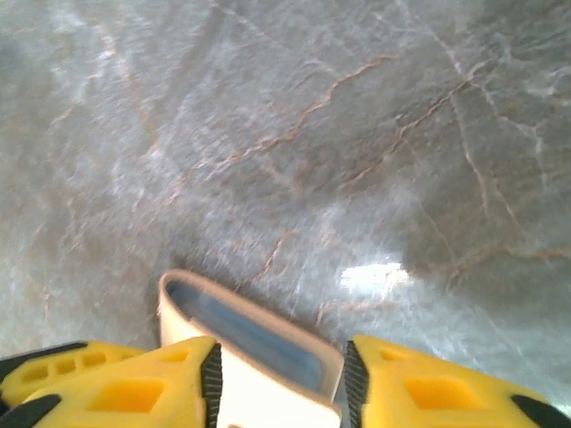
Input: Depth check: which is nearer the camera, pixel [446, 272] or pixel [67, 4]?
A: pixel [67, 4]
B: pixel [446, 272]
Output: B
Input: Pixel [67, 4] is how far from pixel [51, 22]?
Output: 1.3 cm
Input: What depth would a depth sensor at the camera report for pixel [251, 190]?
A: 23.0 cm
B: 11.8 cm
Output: B
